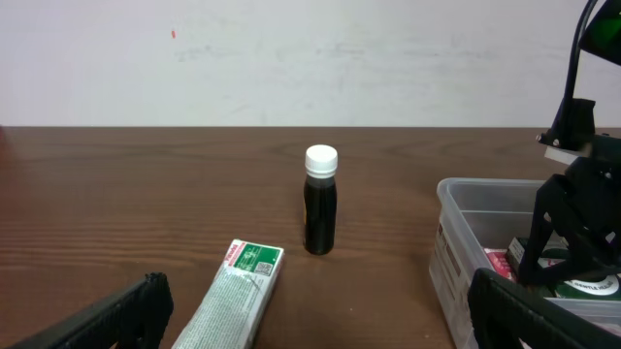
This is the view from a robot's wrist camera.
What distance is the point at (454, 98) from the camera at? 606 millimeters
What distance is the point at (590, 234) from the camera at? 198 millimeters
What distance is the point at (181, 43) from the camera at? 531 millimeters
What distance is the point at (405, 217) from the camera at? 396 millimeters
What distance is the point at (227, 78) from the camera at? 566 millimeters
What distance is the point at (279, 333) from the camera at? 260 millimeters
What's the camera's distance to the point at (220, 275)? 267 millimeters
